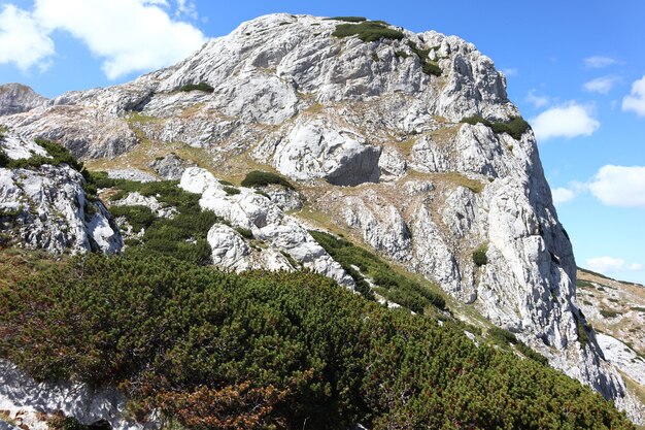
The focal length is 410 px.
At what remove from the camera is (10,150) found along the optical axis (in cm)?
1875

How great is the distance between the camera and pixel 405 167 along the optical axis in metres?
48.8

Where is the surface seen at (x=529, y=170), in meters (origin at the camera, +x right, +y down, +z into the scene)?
(27.19, -5.83, 53.41)

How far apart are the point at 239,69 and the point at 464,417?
6354cm

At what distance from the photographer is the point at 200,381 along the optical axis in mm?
10273

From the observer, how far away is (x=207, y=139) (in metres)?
54.1

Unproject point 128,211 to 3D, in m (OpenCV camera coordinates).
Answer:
(-13.52, -0.22, 28.25)

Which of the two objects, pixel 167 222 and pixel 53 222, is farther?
pixel 167 222

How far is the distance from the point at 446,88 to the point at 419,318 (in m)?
51.3

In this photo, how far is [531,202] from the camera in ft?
151

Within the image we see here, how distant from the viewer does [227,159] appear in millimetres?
51344

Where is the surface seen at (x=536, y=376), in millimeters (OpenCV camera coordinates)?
(6410, 4850, 12164)

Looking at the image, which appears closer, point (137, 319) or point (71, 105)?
point (137, 319)

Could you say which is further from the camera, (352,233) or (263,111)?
(263,111)

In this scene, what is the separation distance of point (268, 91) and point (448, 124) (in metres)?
26.0

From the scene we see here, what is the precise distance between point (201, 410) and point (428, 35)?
2961 inches

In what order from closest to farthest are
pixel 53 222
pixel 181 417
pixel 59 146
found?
1. pixel 181 417
2. pixel 53 222
3. pixel 59 146

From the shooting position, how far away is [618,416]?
10.7 m

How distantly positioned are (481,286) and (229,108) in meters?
41.5

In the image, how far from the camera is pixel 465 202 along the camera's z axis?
43062 mm

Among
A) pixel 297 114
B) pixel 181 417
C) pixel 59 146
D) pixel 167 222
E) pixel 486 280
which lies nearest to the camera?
pixel 181 417

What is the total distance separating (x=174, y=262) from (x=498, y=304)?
30.2 m

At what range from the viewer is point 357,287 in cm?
2728
